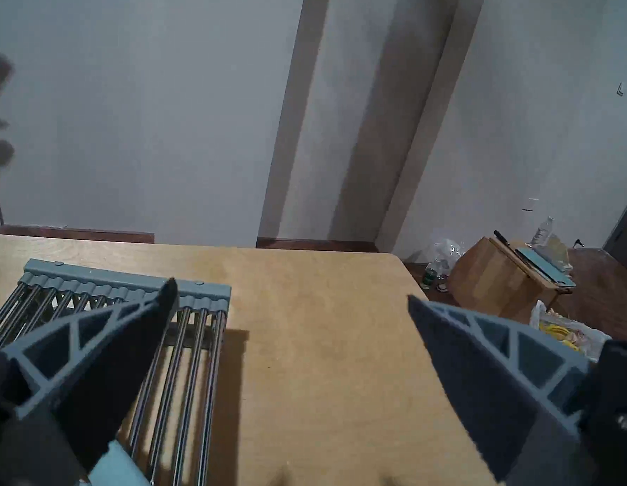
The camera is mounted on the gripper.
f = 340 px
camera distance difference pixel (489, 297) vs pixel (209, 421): 4.6 feet
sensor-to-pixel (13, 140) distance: 4.2 feet
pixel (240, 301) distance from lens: 1.5 feet
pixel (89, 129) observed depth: 4.5 feet
